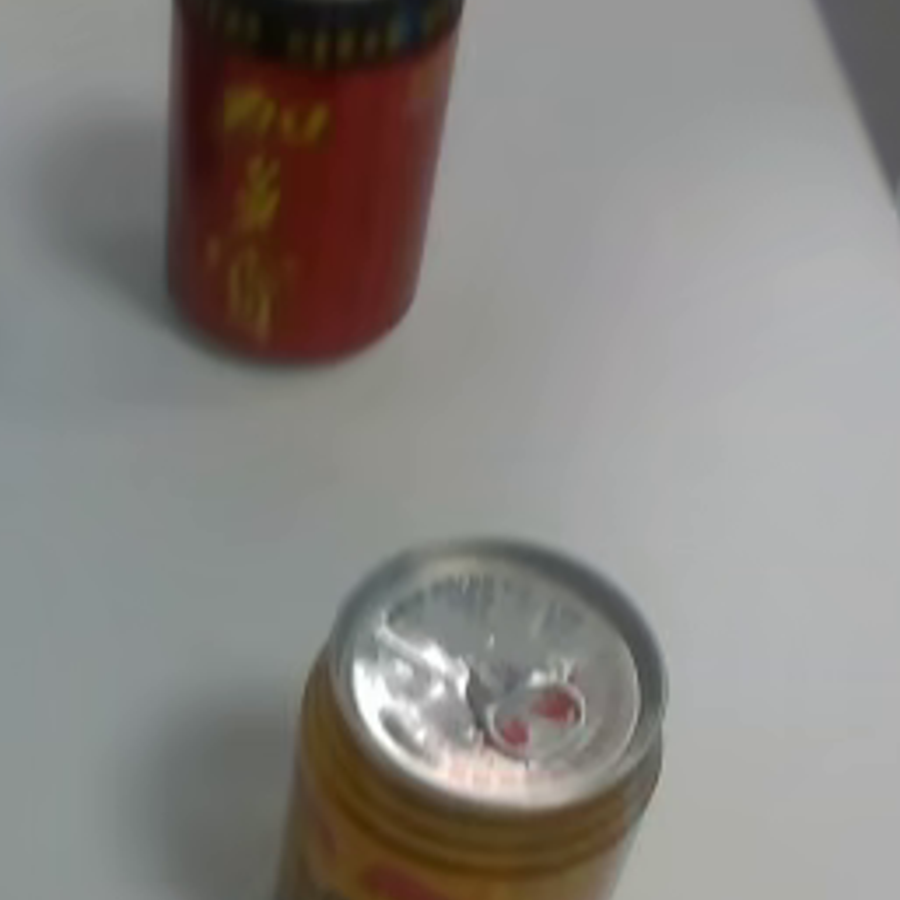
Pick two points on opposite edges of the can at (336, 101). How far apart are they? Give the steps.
Real size ≈ 6.3 cm
Edge pixels: (174, 99), (447, 103)
Size in the image = √((447 - 174)² + (103 - 99)²) = 273 px
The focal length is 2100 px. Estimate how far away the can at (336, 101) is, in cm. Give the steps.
Depth = focal length · real size / size in the image = 2100 · 6.3 / 273 = 48.5 cm
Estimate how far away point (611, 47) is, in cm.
62.1
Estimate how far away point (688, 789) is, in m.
0.462
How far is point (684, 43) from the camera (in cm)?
62.3
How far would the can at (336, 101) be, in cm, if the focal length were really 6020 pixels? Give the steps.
Depth = focal length · real size / size in the image = 6020 · 6.3 / 273 = 138.9 cm
